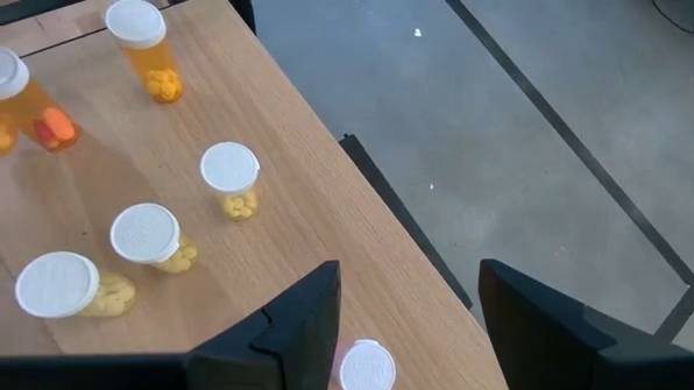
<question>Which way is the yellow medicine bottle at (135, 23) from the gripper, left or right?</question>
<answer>I'm going with left.</answer>
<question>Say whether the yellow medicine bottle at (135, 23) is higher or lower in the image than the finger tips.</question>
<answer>The yellow medicine bottle at (135, 23) is higher in the image.</answer>
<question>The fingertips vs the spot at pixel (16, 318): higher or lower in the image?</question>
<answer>The fingertips are higher in the image.</answer>
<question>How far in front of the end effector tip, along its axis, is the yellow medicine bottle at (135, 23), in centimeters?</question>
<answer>Still 11.8 cm.</answer>
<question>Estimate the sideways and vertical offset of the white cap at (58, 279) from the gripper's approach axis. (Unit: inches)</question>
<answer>The in-plane displacement from the gripper axis to the white cap at (58, 279) amounts to 5.5 in to the left and 0.9 in down.</answer>
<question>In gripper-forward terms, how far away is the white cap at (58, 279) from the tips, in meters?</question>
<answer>It's 0.035 m.</answer>
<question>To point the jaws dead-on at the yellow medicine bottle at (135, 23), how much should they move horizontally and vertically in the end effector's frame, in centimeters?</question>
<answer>The gripper should go 13.7 cm to the left and 7.8 cm up.</answer>
